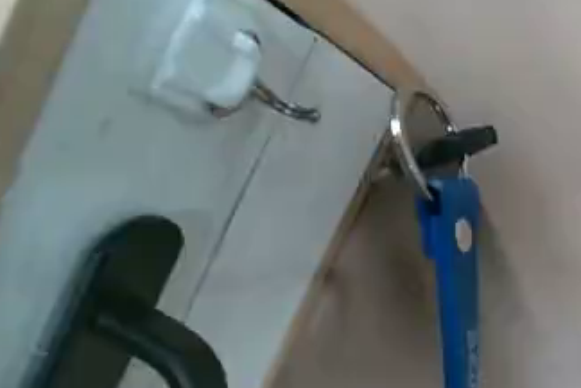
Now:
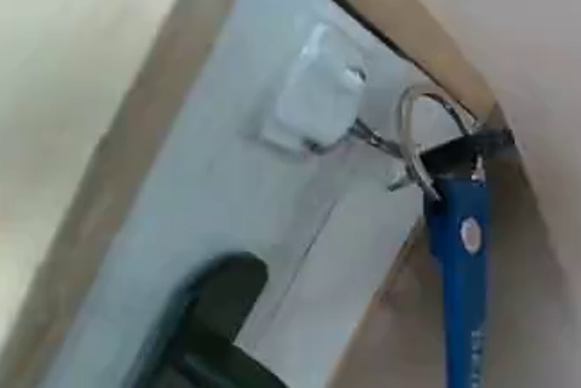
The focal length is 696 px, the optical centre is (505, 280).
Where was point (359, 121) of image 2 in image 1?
[261, 86]
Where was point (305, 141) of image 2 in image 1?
[203, 102]
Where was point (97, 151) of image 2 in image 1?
out of view
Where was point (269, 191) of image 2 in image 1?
[174, 154]
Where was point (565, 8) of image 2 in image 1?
out of view
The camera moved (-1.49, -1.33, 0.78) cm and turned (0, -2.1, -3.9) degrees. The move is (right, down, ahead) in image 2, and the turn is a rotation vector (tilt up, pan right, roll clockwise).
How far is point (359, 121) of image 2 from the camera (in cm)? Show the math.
Match in image 1: (261, 86)
Lens distortion: small
With the camera's turn undone = (261, 86) rotated by (0, 2.1, 3.9) degrees = (303, 73)
Disparity in x = 303 - 359 = -56 px
Pixels from centre = 303 - 505 = -202 px
Depth = (focal length * move right - pixels from centre * move ahead) / disparity = (696 * (-1.49) - (-202) * 0.78) / (-56) = (-1037.04 - (-157.56)) / (-56) = -879.48 / (-56) = 15.7 cm
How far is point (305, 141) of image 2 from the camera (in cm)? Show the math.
Match in image 1: (203, 102)
Lens distortion: small
With the camera's turn undone = (203, 102) rotated by (0, 2.1, 3.9) degrees = (245, 86)
Disparity in x = 245 - 305 = -60 px
Pixels from centre = 245 - 505 = -260 px
Depth = (focal length * move right - pixels from centre * move ahead) / disparity = (696 * (-1.49) - (-260) * 0.78) / (-60) = (-1037.04 - (-202.8)) / (-60) = -834.24 / (-60) = 13.9 cm
